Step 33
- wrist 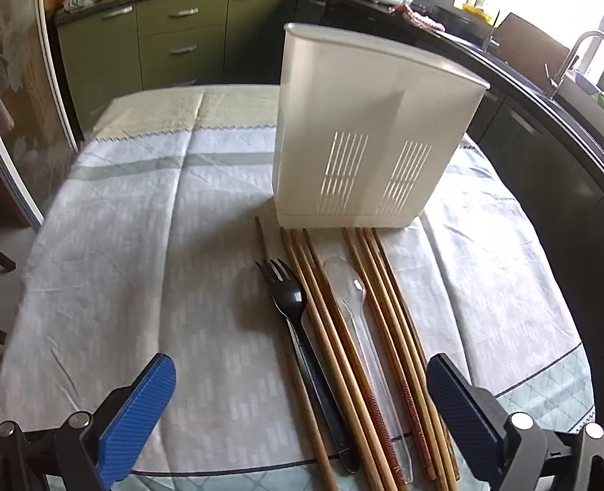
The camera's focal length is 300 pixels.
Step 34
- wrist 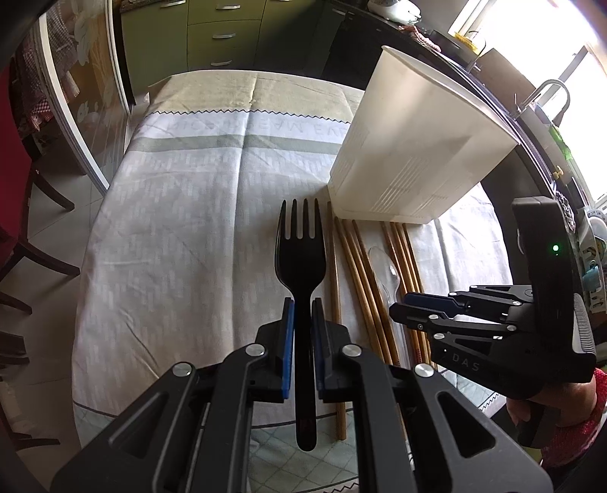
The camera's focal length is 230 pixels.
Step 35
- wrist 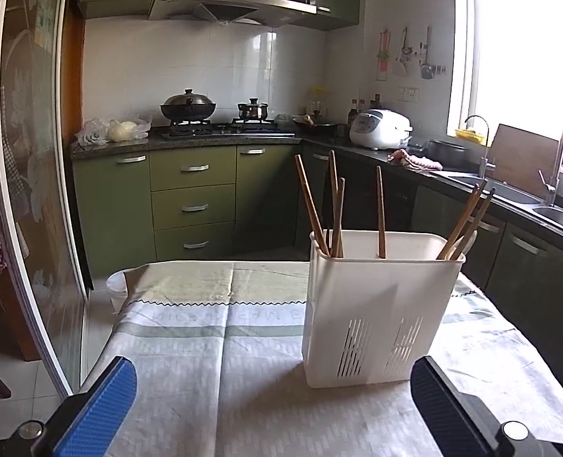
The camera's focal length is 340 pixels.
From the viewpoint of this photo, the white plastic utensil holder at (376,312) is 30 centimeters away.
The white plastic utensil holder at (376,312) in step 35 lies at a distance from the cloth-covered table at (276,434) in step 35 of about 15 centimeters.
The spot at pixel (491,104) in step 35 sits 144 centimeters from the camera.
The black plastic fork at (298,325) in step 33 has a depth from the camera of 21 centimeters.
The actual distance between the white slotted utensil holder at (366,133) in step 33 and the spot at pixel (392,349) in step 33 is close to 15 centimeters.
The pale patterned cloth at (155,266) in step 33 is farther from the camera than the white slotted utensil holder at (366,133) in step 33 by 3 centimeters.
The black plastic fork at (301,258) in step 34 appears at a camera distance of 13 centimeters.
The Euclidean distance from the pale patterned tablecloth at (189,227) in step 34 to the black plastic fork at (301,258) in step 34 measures 12 centimeters.
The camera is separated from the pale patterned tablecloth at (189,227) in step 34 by 19 centimeters.
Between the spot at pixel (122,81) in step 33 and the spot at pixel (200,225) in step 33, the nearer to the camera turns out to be the spot at pixel (200,225) in step 33.
